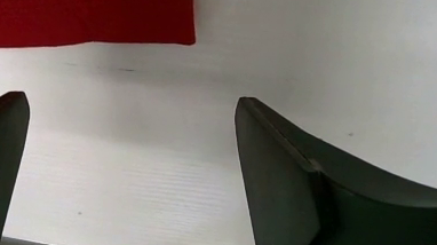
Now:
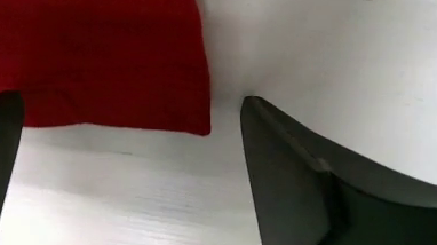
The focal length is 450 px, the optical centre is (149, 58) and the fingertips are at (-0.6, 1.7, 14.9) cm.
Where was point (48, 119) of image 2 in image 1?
[63, 38]
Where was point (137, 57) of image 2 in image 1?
out of view
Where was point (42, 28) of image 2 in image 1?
out of view
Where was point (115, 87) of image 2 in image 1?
[116, 5]
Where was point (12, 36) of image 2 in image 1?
out of view
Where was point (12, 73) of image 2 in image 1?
out of view
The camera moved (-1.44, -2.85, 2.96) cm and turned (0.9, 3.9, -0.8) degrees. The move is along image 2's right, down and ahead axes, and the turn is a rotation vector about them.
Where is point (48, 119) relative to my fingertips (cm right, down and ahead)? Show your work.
In image 1: (63, 38)
Lens distortion: small
Corrected for the turn = (63, 38) rotated by (-0.9, -3.9, 0.8) degrees = (31, 43)
Parallax in y = 43 - 119 = -76 px
Pixels from centre = 43 - 58 = -15 px
Depth = (focal length × move down - pixels from centre × move ahead) / parallax = (450 × (-2.85) - (-15) × 2.96) / (-76) = (-1282.5 - (-44.4)) / (-76) = -1238.1 / (-76) = 16.3 cm
Right of the camera = (x - centre x) × depth / focal length = (48 - 149) × 16.3 / 450 = -3.7 cm
Down from the camera = (y - centre y) × depth / focal length = (119 - 58) × 16.3 / 450 = 2.2 cm
From the fingertips = (right, down, depth) - fingertips = (-3.7, 2.2, 16.3) - (-0.6, 1.7, 14.9) = (-3.1, 0.5, 1.4) cm
Between the fingers? maybe
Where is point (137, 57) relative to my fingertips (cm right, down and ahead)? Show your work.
In image 1: out of view, so can't triangulate
Estimated depth ≈ 14.1 cm
Right of the camera = (x - centre x) × depth / focal length = (137 - 149) × 14.1 / 450 = -0.4 cm
Down from the camera = (y - centre y) × depth / focal length = (57 - 58) × 14.1 / 450 = 0.0 cm
From the fingertips = (right, down, depth) - fingertips = (-0.4, 0.0, 14.1) - (-0.6, 1.7, 14.9) = (0.2, -1.7, -0.8) cm
Between the fingers? maybe
